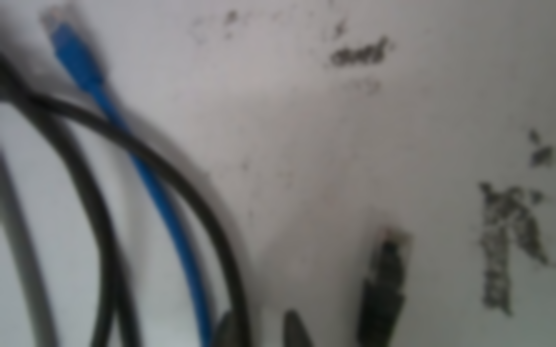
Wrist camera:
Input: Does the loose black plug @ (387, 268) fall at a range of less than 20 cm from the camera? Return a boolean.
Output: True
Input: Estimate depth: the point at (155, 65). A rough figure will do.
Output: 12 cm
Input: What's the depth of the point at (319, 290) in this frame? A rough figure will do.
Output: 11 cm
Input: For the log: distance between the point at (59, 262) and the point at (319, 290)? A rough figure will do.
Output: 12 cm
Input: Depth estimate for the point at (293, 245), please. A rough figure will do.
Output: 11 cm
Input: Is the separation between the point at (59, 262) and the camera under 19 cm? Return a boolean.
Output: True
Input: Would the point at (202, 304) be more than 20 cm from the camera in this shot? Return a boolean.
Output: False
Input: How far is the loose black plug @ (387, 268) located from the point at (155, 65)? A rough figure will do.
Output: 14 cm
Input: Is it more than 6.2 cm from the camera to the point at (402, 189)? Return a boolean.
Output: True
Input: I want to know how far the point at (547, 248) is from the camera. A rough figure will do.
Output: 10 cm
